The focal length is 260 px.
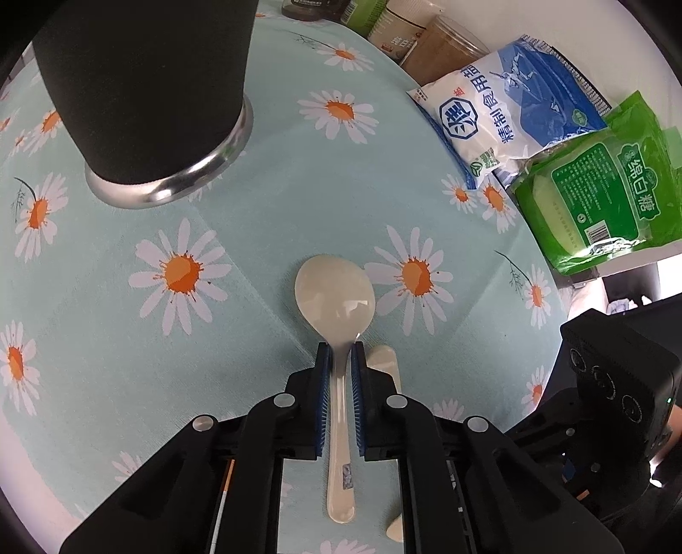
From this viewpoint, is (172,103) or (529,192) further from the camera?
(529,192)

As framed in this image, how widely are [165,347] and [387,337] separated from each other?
0.117 m

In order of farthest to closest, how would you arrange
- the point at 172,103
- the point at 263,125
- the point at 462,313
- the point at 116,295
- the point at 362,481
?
1. the point at 462,313
2. the point at 263,125
3. the point at 362,481
4. the point at 116,295
5. the point at 172,103

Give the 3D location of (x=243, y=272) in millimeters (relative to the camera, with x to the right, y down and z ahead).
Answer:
(-49, -6, 124)

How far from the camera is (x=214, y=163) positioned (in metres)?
0.123

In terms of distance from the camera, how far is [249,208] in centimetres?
13.0

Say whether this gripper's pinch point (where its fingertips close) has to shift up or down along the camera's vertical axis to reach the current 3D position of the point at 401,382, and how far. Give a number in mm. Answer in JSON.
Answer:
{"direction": "down", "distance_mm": 21}

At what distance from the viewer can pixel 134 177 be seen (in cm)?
9.4

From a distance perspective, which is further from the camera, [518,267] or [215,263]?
[518,267]

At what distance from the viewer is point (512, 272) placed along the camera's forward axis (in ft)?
0.656

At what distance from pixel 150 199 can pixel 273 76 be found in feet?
0.442

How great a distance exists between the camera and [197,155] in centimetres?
11.1

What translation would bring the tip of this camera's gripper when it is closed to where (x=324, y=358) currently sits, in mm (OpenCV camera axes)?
(-8, -4, -23)

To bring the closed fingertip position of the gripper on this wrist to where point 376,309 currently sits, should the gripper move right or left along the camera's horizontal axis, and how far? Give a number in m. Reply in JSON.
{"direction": "right", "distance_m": 0.019}

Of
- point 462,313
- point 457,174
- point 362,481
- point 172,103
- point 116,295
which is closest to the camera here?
point 172,103

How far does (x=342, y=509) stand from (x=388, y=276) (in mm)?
144

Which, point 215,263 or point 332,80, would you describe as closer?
point 215,263

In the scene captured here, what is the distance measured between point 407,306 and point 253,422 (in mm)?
112

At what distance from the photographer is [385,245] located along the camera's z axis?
0.155 metres

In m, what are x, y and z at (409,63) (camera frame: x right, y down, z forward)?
(0.069, -0.230, 0.194)

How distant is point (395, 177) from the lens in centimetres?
16.9

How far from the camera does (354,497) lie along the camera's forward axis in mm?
118

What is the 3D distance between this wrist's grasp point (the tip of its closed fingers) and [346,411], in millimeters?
31

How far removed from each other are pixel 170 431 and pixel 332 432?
0.084 m

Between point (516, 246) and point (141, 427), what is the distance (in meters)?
0.312

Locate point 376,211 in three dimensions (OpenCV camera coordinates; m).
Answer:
(0.021, -0.045, 0.158)

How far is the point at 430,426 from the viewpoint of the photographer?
0.066 m
